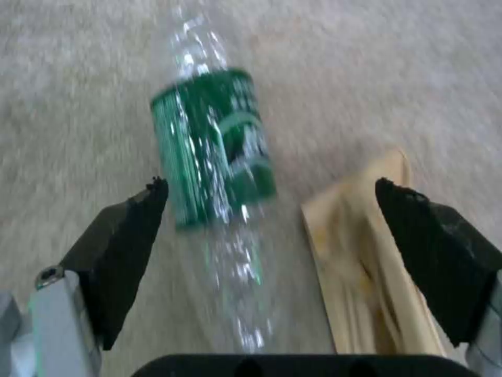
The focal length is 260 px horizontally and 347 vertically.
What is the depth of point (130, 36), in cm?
17.6
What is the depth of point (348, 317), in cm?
16.1
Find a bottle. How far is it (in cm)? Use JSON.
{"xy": [217, 168], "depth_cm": 11.8}
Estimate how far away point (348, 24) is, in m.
0.213
